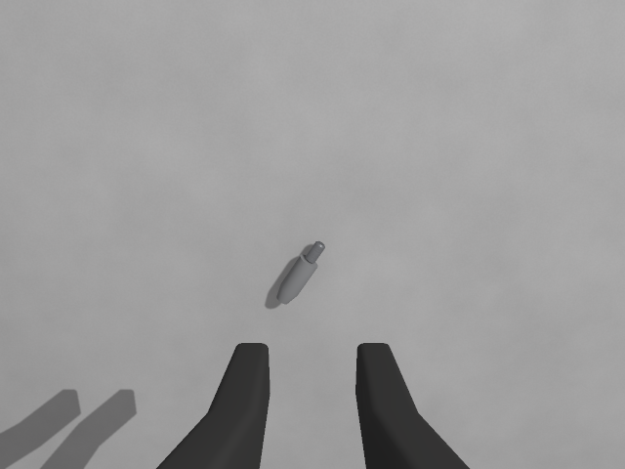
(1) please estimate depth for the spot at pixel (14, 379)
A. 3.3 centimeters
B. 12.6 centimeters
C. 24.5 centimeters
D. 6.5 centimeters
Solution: C
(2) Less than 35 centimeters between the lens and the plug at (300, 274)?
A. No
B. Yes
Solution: B
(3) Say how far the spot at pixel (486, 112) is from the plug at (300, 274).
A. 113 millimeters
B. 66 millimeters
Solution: A
